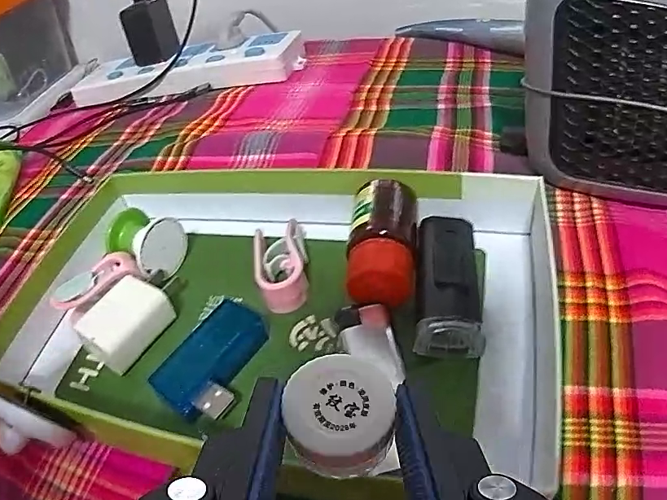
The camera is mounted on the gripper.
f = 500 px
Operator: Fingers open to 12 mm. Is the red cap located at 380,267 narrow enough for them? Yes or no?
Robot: No.
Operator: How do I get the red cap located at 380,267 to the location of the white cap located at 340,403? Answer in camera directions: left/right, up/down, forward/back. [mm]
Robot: Left 17 mm, down 31 mm and back 89 mm.
